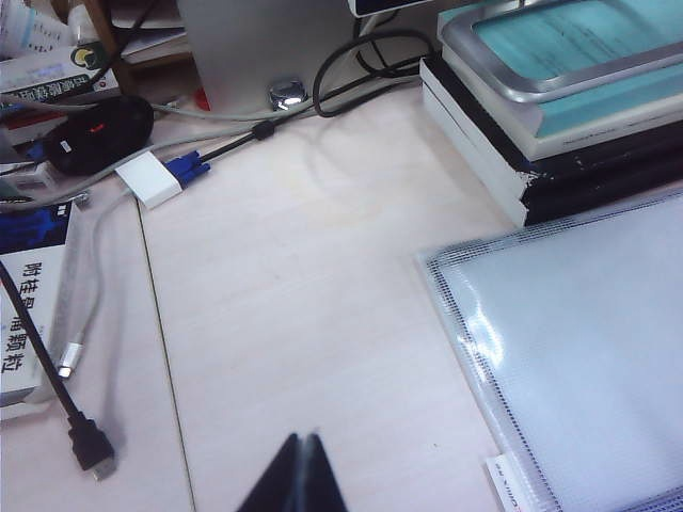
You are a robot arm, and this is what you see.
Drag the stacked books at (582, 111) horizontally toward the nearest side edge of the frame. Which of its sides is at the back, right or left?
left
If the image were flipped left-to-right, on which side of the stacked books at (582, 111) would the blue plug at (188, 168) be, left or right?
right
